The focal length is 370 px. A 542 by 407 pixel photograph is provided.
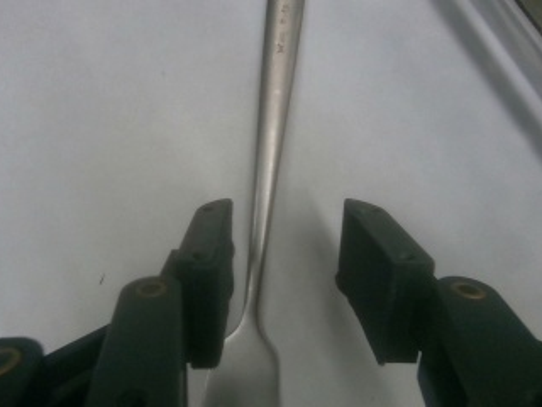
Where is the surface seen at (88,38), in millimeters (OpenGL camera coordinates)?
(-68, 61, -132)

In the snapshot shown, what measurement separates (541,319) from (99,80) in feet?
0.562

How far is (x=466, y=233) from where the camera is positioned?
12.5 centimetres

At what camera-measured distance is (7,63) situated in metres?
0.132

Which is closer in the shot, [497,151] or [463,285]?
[463,285]

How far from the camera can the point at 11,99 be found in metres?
0.130

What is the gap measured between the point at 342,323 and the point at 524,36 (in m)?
0.117

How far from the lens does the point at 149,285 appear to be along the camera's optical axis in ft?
0.225

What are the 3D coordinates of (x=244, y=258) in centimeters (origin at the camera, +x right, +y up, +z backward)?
(-0.9, -1.9, -12.4)

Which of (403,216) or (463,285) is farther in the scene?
(403,216)

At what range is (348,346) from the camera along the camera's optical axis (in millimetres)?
122

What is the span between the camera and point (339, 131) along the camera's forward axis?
5.07 inches

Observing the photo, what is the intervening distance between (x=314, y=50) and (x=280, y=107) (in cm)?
2.5

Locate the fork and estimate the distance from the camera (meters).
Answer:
[276,102], 0.127 meters

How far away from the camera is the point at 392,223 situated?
86mm

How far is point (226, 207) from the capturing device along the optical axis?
9.3cm

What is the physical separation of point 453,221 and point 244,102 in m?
0.082
